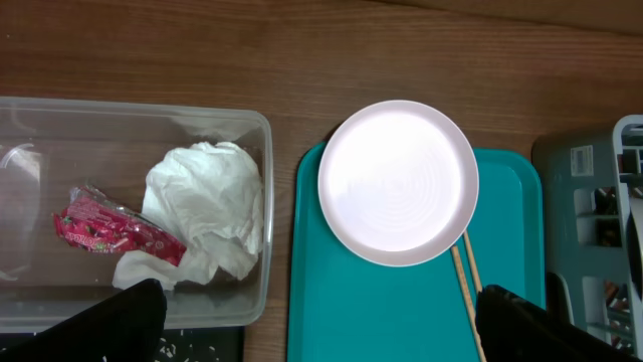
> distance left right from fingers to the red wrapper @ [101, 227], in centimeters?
22 cm left, roughly.
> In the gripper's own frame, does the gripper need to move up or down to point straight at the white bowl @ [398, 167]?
In the gripper's frame, the vertical direction toward the white bowl @ [398, 167] is down.
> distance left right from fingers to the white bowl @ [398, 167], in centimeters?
9 cm right, roughly.
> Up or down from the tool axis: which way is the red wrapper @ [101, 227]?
To aim directly at the red wrapper @ [101, 227], the end effector must shift, in its own frame, down.
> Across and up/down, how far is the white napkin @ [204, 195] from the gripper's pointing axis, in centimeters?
Move the gripper 12 cm left and 9 cm down.
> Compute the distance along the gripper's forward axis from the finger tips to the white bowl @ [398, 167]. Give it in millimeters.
That'd be 287 mm.
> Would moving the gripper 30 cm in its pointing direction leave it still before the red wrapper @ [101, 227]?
No.
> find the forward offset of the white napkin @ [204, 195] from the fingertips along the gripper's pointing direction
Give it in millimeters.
233 mm in the pointing direction.
